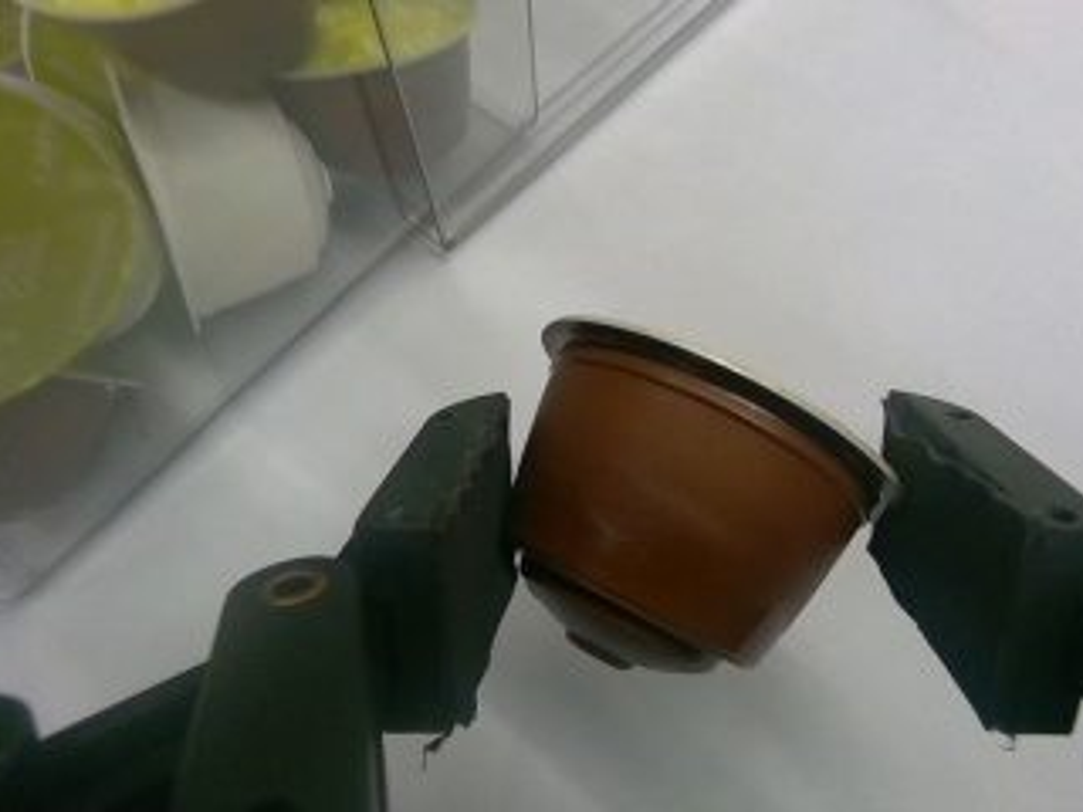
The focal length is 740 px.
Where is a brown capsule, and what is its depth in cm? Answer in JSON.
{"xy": [685, 499], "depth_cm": 7.5}
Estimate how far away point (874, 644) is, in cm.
15.7
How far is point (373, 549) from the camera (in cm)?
6.7
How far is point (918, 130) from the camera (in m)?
0.21
